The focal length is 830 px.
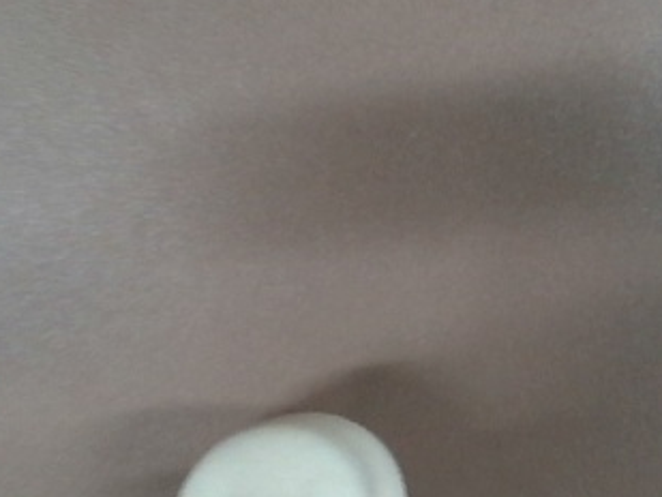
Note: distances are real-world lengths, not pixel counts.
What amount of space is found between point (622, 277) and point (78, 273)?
11.8 cm

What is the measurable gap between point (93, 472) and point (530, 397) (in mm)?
98

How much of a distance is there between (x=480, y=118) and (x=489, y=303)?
0.130 ft

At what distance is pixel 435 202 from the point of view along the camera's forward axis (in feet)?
0.586

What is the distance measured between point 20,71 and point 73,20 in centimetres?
1.5

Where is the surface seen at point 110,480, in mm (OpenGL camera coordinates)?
(-49, -52, -184)

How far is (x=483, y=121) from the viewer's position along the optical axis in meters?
0.177

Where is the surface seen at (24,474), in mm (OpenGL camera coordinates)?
(-67, -50, -184)

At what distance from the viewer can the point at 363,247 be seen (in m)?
0.179

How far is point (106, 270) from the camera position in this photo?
180 millimetres

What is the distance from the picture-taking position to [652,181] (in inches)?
7.01

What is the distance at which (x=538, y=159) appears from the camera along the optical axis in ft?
0.583

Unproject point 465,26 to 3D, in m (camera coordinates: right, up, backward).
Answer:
(0.028, 0.046, -0.175)

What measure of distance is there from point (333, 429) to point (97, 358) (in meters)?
0.065

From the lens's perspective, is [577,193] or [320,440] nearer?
[320,440]

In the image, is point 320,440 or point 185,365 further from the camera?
point 185,365

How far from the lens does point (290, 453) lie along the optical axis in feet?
0.429

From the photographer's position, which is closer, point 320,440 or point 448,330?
point 320,440

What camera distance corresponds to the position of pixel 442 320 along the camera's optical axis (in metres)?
0.181

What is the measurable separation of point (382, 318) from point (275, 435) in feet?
0.175

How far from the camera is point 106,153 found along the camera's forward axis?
0.178 metres
